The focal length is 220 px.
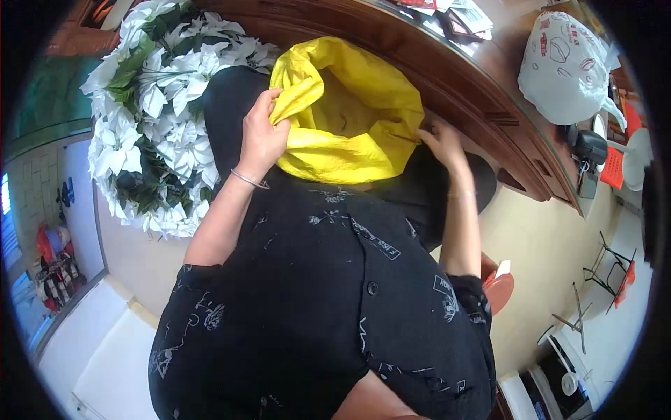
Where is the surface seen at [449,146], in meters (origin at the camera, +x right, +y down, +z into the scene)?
(0.223, -0.128, 0.351)

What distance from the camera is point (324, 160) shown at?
14.66 inches

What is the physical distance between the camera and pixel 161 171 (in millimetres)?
460

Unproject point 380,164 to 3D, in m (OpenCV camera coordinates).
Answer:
(0.105, -0.106, 0.449)

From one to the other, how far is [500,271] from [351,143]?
71.4 cm

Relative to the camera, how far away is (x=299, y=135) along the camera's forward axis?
1.032 feet

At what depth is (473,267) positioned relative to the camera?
1.019 ft

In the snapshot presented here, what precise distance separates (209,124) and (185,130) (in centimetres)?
14.9

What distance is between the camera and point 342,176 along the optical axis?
0.419 m

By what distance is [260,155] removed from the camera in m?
0.270

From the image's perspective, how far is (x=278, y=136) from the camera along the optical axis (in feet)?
0.915

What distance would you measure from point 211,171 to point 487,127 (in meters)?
0.772

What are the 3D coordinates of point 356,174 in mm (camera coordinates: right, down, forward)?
(53, -82, 451)

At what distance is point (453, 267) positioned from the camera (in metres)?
0.330

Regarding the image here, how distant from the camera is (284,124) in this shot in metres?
0.294
